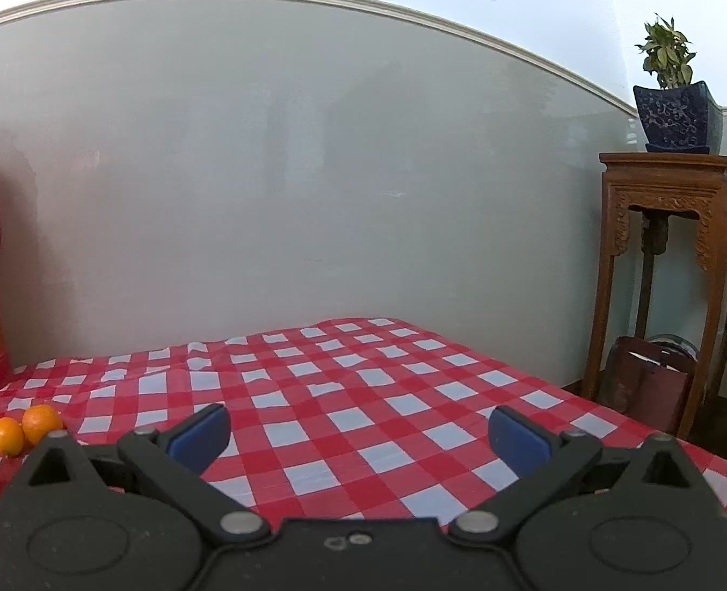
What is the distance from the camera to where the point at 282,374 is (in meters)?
0.42

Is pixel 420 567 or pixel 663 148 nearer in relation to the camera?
pixel 420 567

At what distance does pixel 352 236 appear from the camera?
0.62 meters

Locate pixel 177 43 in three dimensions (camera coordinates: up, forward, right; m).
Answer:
(0.371, 0.451, -0.269)

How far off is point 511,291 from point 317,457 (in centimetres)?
63.9

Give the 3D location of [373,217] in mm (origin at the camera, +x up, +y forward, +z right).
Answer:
(125, 633, 17)

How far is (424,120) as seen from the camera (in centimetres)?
64.5

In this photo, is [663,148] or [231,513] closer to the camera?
[231,513]

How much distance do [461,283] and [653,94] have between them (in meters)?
0.63

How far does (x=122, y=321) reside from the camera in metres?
0.48

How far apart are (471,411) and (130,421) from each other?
30.6 cm

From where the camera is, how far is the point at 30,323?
16.51 inches

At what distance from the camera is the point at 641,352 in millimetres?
752

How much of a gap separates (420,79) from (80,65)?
21.98 inches

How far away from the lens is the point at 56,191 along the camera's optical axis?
0.41 metres

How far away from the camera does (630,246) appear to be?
97.4 centimetres

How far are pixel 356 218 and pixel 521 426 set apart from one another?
21.38 inches

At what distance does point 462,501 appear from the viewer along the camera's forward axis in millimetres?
216

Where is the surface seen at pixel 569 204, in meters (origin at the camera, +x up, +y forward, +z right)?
(0.222, 0.849, 0.491)

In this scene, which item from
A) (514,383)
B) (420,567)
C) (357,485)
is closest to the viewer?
(420,567)

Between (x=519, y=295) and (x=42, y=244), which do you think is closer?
(x=42, y=244)

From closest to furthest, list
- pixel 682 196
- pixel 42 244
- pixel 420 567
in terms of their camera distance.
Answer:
pixel 420 567 < pixel 42 244 < pixel 682 196

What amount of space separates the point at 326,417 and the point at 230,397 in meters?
0.10
